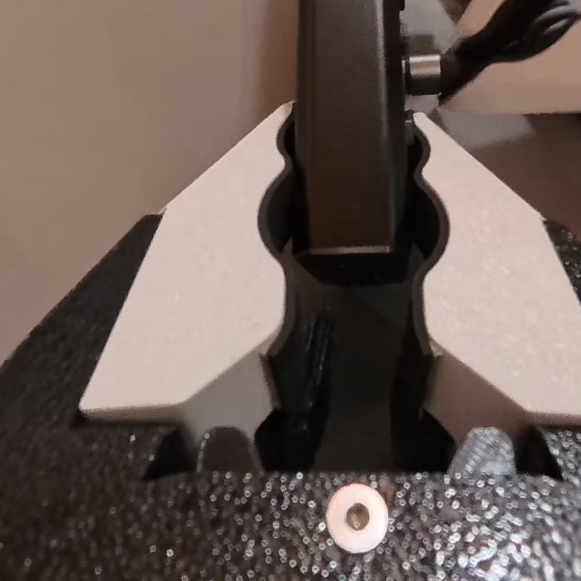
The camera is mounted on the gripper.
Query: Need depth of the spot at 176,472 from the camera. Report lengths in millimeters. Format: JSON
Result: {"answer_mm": 74}
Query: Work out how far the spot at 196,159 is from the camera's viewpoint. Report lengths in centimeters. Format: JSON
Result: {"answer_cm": 16.1}
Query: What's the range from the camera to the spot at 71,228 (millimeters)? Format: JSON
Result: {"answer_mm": 167}
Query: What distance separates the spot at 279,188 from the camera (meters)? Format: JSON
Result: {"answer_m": 0.101}
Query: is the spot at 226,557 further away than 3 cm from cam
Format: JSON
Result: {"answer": true}
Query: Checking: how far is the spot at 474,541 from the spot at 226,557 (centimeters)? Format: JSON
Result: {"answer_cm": 2.3}
